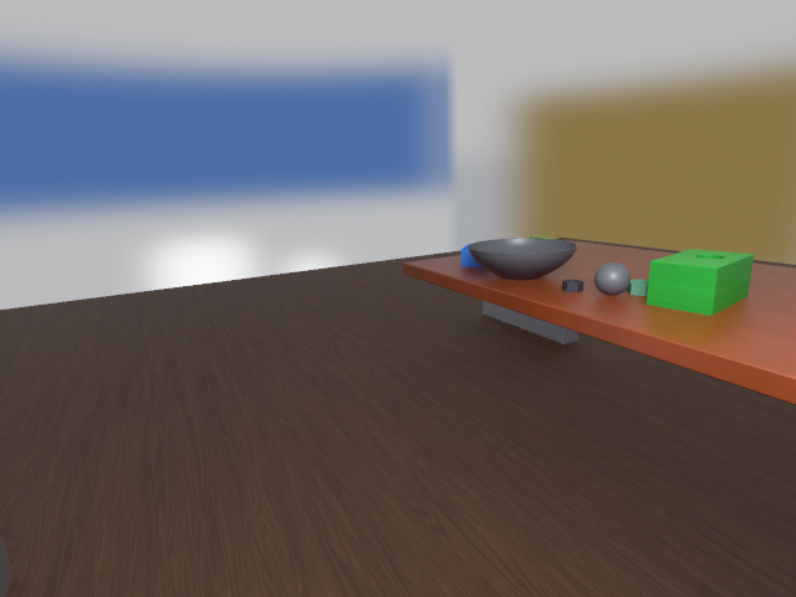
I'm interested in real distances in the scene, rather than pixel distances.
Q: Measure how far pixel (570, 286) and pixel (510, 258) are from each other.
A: About 120 mm
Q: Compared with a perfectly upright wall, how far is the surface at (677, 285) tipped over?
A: About 0 deg
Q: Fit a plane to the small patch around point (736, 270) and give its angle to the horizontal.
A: About 90 deg
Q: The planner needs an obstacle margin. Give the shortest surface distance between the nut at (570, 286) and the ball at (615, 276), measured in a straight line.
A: About 24 mm
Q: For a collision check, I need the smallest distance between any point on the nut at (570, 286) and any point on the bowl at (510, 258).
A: About 45 mm
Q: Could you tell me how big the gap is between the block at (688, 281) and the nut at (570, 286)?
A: About 119 mm
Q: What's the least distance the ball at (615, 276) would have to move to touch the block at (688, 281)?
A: About 41 mm
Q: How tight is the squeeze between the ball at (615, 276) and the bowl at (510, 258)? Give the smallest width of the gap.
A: About 84 mm
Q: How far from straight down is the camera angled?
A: About 76 deg
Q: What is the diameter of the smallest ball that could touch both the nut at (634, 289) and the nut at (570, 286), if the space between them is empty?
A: About 71 mm
